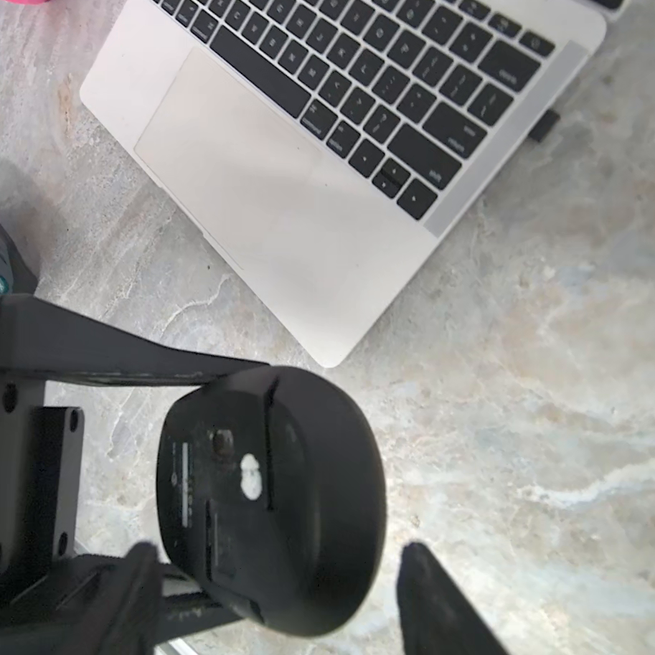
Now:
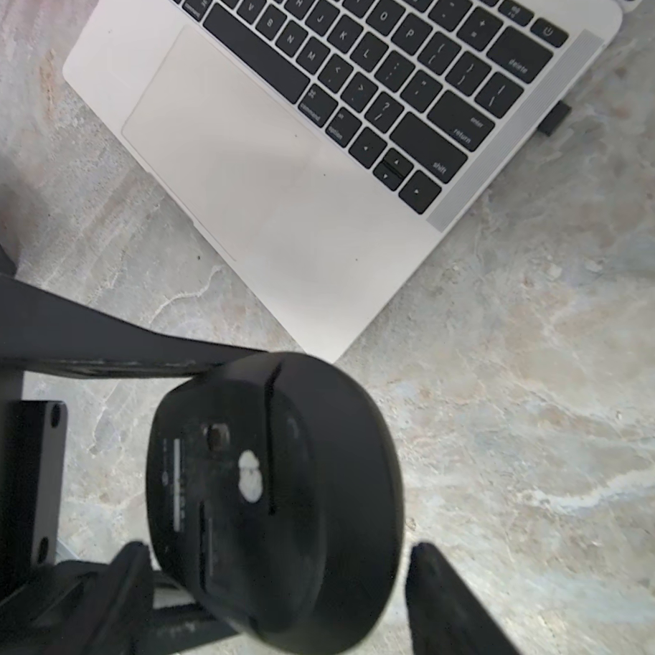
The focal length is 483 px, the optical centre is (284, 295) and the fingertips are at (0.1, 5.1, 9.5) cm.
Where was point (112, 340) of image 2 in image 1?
[128, 353]
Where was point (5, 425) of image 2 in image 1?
[29, 429]
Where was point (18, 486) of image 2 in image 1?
[36, 478]
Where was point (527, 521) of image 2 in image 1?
[528, 516]
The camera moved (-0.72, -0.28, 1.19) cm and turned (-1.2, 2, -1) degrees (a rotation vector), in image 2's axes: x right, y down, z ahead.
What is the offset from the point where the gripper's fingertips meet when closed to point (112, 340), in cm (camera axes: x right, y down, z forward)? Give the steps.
In image 1: (128, 353)
Lens distortion: small
Corrected for the turn = (128, 353) rotated by (1.2, -2, 1) degrees = (109, 340)
Shift in x = 109 − 112 = -3 px, too small to triangulate
Depth ≈ 12.7 cm
Right of the camera = (x − centre x) × depth ÷ focal length = (112 − 284) × 12.7 ÷ 483 = -4.5 cm
Down from the camera = (y − centre y) × depth ÷ focal length = (340 − 295) × 12.7 ÷ 483 = 1.2 cm
Offset = (right, down, depth) − fingertips = (-4.5, 1.2, 12.7) − (0.1, 5.1, 9.5) = (-4.6, -3.9, 3.2) cm
If I closed now, would that point be between the fingertips? no
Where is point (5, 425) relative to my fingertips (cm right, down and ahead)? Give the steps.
In image 1: (29, 429)
Lens distortion: small
Corrected for the turn = (29, 429) rotated by (1.2, -2, 1) degrees = (6, 416)
Shift in y = 416 − 425 = -9 px, too small to triangulate
Depth ≈ 14.1 cm
Right of the camera ≈ -8.1 cm
Down from the camera ≈ 3.5 cm
Offset = (right, down, depth) − fingertips = (-8.1, 3.5, 14.1) − (0.1, 5.1, 9.5) = (-8.2, -1.6, 4.6) cm
If I closed now, would that point be between the fingertips? no
